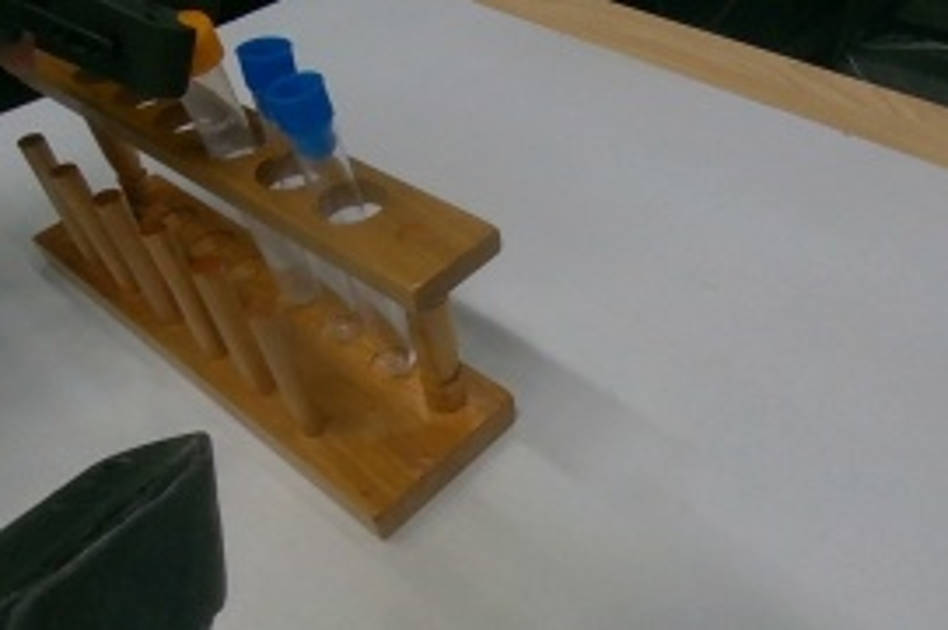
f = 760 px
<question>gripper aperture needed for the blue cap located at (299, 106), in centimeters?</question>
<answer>1.5 cm.</answer>
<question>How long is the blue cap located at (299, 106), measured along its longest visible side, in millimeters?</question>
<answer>21 mm.</answer>
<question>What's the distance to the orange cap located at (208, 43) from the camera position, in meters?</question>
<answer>0.226 m.</answer>
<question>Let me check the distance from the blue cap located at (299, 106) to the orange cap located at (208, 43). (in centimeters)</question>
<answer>5.0 cm.</answer>
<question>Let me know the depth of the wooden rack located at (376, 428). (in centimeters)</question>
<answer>26.4 cm.</answer>
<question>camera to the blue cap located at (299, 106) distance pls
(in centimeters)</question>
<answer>20.3 cm.</answer>
